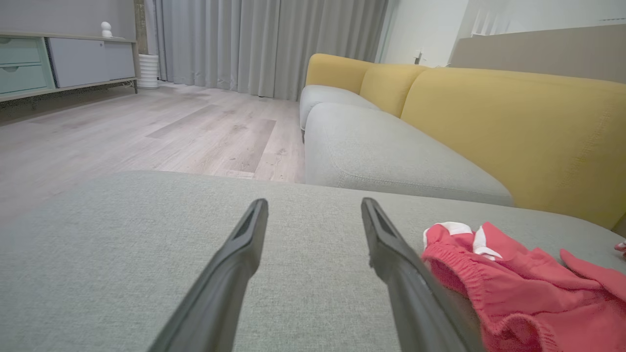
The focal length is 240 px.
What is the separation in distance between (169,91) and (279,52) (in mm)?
1502

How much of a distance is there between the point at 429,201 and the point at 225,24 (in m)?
3.636

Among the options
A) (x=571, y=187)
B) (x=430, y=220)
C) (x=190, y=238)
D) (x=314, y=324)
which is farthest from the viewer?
(x=571, y=187)

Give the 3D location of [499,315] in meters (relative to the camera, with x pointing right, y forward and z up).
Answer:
(0.151, 0.187, -0.104)

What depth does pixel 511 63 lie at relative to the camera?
112.4 cm

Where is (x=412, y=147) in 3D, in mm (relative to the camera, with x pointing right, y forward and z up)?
(325, 779, 129)

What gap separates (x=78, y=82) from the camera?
1.670m

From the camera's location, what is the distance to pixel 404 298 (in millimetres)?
68

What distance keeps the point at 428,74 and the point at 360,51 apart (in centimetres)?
230.6

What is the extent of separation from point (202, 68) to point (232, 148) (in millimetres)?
2488

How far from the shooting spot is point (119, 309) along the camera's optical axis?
177 mm

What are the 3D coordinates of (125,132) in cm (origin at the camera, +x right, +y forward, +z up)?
(-115.6, 144.4, 33.4)

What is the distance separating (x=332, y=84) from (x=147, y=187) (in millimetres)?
2604

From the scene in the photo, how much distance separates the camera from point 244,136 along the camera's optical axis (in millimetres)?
1740

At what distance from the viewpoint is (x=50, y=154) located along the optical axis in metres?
1.073

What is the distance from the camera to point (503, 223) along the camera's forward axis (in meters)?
0.391

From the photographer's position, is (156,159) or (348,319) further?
(156,159)

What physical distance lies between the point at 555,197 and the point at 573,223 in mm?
184

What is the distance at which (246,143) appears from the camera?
1614 mm

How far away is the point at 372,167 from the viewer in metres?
0.624

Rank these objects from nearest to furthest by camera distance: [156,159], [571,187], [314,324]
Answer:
[314,324] → [571,187] → [156,159]

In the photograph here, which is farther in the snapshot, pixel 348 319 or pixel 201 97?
pixel 201 97

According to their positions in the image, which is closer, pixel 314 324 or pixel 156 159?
pixel 314 324
